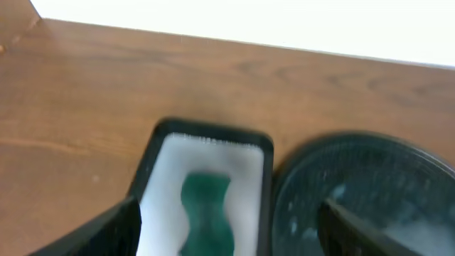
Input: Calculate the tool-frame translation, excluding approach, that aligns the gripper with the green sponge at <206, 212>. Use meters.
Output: 0.029 meters to the left, 0.157 meters down
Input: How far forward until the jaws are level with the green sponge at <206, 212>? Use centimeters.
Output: 14.9 centimeters
